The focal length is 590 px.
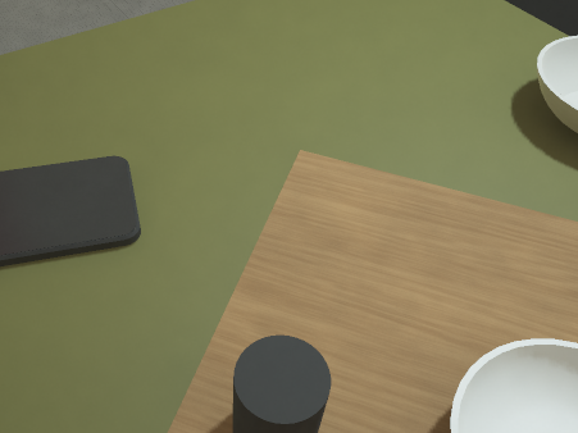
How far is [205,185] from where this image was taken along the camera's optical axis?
35.9 centimetres

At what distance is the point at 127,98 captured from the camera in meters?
0.41

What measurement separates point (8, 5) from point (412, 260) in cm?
184.2

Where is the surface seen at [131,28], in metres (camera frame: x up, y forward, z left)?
(0.150, 0.474, 0.126)

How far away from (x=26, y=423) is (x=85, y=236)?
0.336 ft

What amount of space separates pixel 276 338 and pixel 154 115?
0.22m

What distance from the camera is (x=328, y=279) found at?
0.32 m

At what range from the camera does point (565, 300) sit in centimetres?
32.1

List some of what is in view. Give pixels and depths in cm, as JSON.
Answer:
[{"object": "cylinder", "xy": [277, 400], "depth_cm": 21.5}]

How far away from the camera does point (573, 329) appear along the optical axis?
30.8 centimetres

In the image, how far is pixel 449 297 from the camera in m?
0.32

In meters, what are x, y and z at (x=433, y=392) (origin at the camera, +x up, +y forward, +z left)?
(-0.082, 0.277, -0.067)

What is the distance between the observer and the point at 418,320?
11.96 inches

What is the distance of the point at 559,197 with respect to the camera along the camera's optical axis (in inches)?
14.80
